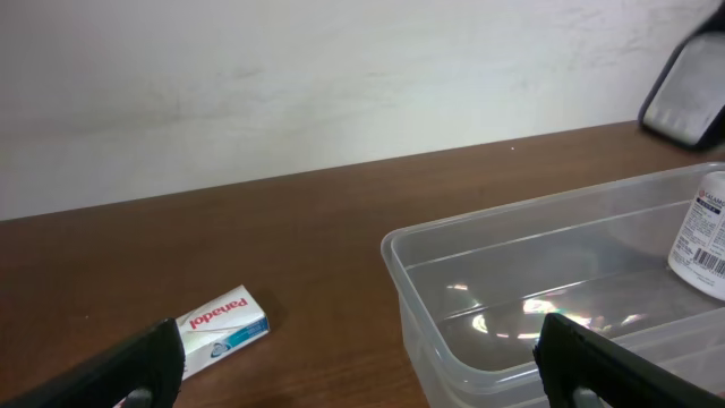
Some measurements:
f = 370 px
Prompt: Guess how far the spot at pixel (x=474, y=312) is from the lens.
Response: 31.6cm

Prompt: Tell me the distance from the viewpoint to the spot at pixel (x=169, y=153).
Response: 56.5cm

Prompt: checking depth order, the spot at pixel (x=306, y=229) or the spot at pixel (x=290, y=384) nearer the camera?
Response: the spot at pixel (x=290, y=384)

